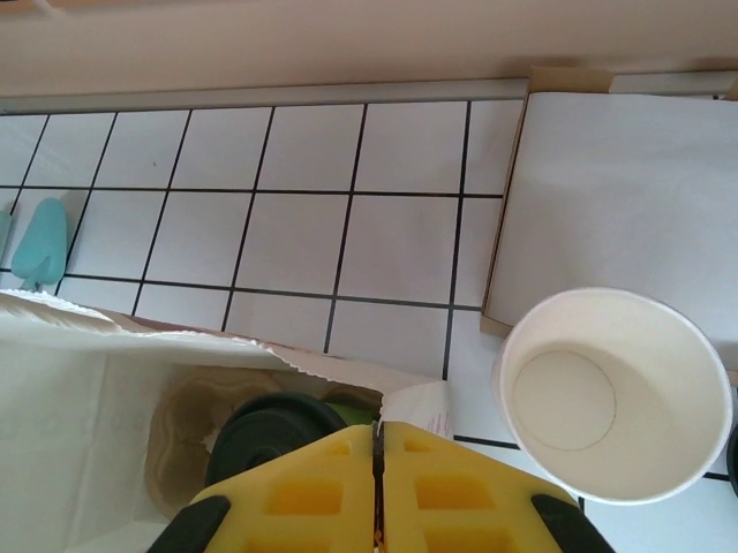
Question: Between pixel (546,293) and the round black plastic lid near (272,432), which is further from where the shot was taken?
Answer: Pixel (546,293) is deeper.

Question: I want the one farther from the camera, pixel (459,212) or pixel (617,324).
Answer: Pixel (459,212) is further.

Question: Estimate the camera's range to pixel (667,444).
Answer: The depth is 0.200m.

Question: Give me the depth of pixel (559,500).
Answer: 0.061m.

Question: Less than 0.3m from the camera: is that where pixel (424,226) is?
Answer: No.

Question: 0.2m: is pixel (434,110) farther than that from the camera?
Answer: Yes.

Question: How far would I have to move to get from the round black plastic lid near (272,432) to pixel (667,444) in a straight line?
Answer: 0.181m

